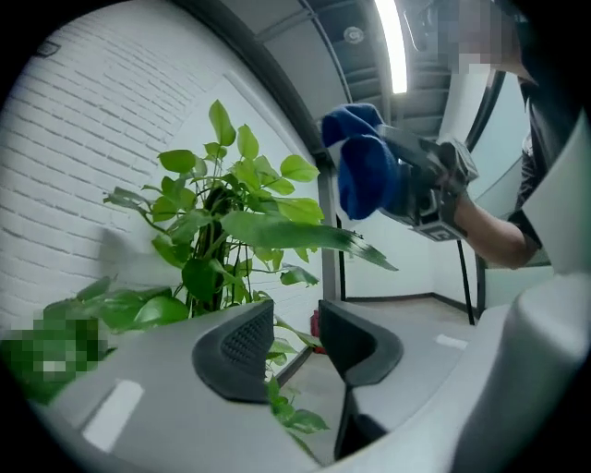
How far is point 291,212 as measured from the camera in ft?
1.005

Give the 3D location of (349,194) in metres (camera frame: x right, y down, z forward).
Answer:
(0.063, -0.045, 0.154)

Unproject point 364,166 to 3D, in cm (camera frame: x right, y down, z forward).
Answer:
(7.2, -7.0, 13.0)

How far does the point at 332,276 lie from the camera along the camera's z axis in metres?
2.052

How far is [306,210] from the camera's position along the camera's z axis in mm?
281

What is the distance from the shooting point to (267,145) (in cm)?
124.6

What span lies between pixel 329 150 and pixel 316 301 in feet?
7.984

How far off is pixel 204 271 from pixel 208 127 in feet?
3.128

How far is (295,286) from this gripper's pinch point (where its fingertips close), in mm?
1370

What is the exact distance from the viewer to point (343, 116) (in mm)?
118

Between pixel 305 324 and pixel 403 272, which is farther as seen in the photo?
pixel 403 272

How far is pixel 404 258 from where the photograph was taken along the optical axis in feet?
9.114

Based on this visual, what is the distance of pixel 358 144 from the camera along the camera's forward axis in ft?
0.404

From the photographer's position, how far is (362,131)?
0.121 meters

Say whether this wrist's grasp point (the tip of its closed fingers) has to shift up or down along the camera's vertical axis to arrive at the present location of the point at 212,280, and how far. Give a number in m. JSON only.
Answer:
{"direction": "down", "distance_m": 0.034}

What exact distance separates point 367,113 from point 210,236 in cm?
41.9

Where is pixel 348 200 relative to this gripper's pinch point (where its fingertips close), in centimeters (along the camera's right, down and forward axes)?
(5.6, -9.3, 4.8)

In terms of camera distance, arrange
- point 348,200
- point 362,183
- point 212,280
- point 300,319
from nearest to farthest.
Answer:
point 362,183 < point 348,200 < point 212,280 < point 300,319

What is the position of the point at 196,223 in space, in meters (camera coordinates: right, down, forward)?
(-0.153, -0.015, 0.190)

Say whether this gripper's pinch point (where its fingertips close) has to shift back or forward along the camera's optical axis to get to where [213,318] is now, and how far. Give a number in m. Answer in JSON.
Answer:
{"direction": "back", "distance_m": 0.037}

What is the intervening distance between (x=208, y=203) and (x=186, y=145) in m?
0.528

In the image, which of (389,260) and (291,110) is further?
(389,260)

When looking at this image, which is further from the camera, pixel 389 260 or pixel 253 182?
pixel 389 260

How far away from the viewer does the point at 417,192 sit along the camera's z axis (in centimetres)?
15.8

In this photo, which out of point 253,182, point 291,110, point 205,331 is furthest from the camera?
point 291,110

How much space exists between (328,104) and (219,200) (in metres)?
1.917

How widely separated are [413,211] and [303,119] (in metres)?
2.495
